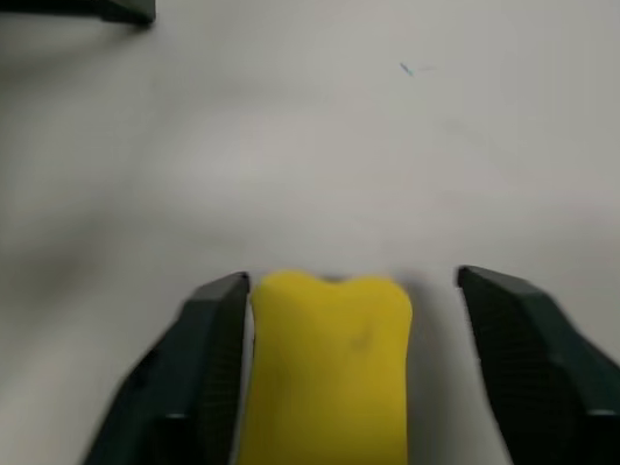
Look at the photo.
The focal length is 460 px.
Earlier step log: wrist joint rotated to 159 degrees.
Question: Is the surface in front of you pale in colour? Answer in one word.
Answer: Yes

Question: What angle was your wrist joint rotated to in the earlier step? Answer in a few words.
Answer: 159 degrees

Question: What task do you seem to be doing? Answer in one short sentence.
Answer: I seem to be picking up or putting down a yellow object.

Question: For the point at x=370, y=255 and the point at x=389, y=390, which is farther from the camera?
Answer: point at x=370, y=255

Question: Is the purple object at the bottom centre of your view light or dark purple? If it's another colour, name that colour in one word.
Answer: Yellow

